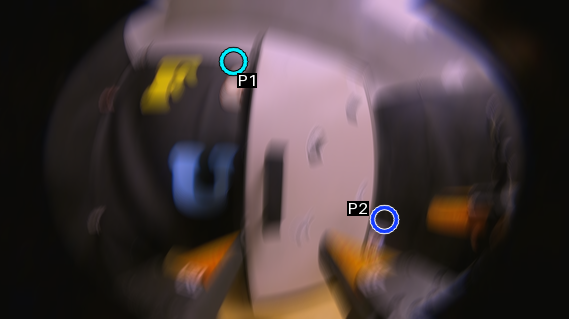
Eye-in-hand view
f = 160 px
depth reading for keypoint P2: 92.8 cm
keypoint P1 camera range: 76.9 cm
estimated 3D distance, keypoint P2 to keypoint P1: 158.6 cm
